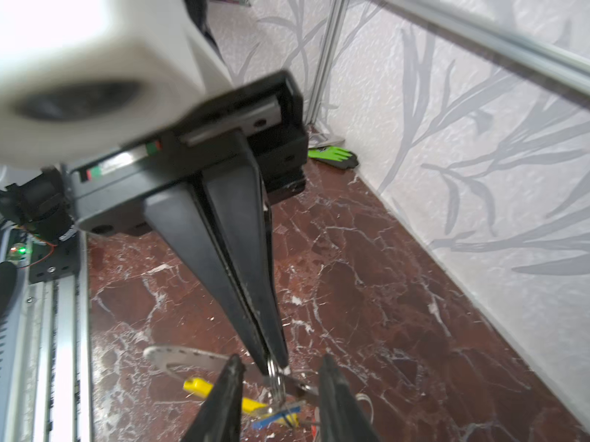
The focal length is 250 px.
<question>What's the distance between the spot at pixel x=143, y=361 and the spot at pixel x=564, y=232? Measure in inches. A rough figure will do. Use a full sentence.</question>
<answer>The real-world distance between the spot at pixel x=143, y=361 and the spot at pixel x=564, y=232 is approximately 29 inches.</answer>
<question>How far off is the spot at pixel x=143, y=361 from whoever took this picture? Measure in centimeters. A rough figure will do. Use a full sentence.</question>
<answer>The spot at pixel x=143, y=361 is at a depth of 36 centimeters.</answer>
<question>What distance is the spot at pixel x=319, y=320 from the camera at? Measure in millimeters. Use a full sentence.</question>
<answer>Relative to the camera, the spot at pixel x=319, y=320 sits at a depth of 468 millimeters.</answer>
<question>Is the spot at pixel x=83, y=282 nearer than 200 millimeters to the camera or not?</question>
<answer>No.</answer>
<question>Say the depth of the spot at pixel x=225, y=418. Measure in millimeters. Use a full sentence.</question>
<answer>The spot at pixel x=225, y=418 appears at a camera distance of 64 millimeters.</answer>
